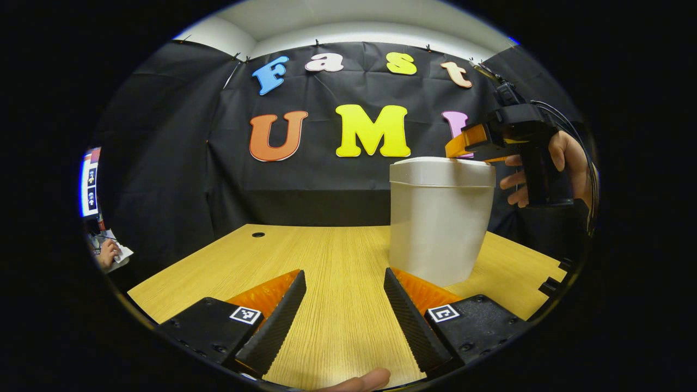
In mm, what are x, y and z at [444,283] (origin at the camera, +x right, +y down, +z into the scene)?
(209, 205, 289)

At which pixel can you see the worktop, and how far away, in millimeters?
(305,261), 434 millimeters

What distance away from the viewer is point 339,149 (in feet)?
2.332

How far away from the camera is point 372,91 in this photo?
0.691 meters

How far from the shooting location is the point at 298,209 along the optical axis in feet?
2.378

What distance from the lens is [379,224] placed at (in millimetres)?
741

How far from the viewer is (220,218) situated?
0.709 metres

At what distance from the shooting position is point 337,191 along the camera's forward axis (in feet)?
2.344

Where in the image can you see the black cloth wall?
(179, 163)

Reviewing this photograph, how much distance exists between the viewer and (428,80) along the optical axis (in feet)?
2.209

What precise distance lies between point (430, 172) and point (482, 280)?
33.8 cm

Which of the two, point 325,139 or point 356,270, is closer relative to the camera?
point 356,270

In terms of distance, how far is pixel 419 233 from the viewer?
26.9cm

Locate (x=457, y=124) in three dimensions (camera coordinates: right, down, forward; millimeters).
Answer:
(555, -427, 665)

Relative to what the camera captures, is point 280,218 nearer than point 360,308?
No

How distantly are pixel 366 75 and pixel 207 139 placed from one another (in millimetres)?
920

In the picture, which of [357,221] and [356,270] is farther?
[357,221]

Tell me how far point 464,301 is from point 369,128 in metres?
0.769

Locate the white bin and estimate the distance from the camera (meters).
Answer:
(438, 218), 0.253 meters

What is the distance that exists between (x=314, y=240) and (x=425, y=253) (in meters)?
0.400
